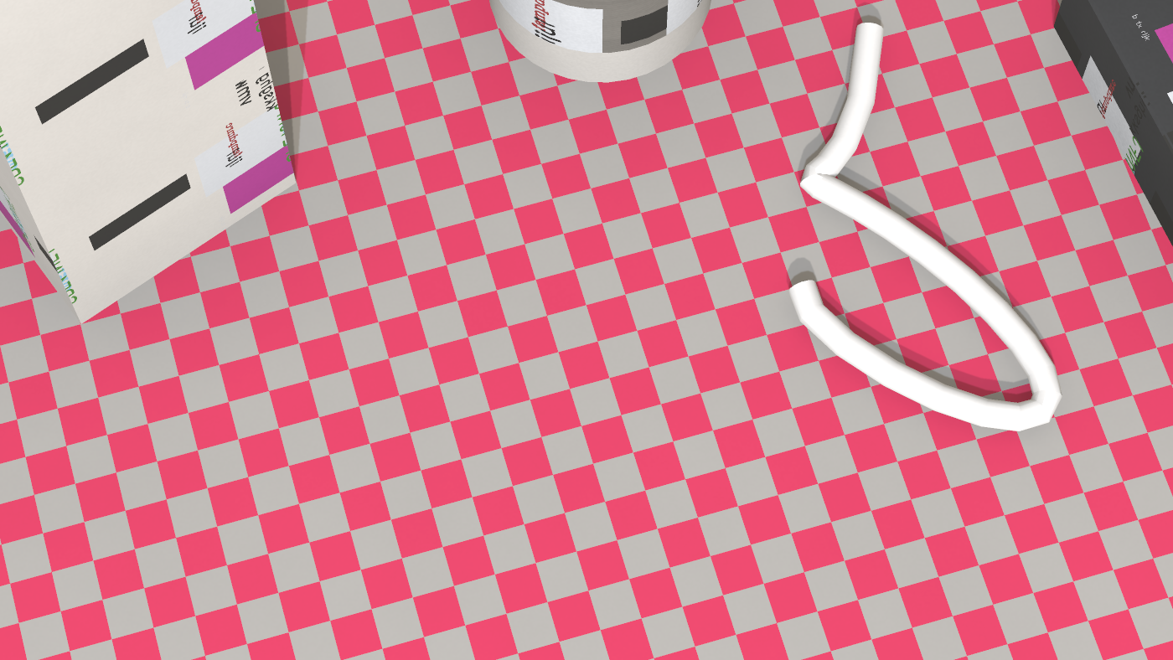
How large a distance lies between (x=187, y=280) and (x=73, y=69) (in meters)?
0.104

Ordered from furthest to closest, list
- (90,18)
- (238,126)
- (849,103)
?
(849,103), (238,126), (90,18)

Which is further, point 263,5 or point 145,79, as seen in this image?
point 263,5

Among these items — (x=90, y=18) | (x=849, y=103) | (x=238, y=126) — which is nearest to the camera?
(x=90, y=18)

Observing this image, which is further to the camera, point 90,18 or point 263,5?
point 263,5

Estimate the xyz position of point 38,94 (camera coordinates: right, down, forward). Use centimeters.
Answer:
(-10.8, -4.6, 53.5)

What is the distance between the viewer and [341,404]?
62.1 centimetres

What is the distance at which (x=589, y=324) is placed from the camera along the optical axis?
62.8 cm

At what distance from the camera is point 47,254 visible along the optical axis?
1.954 ft

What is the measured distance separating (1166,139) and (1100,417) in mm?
65

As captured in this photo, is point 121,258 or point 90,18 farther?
point 121,258

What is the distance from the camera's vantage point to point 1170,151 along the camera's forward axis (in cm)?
61.4

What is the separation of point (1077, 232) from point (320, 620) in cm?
19.7

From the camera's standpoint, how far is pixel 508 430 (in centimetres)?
61.8

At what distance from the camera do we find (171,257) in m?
0.630

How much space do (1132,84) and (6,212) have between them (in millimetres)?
258

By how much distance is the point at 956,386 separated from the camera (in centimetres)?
62.2

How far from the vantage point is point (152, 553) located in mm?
607

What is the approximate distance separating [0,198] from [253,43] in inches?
3.09

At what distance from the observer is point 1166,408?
0.620 meters

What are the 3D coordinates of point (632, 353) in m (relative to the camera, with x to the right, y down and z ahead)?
(0.010, 0.005, 0.625)

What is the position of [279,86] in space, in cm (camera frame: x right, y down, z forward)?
(-7.3, -5.8, 65.2)

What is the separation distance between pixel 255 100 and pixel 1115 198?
7.96 inches
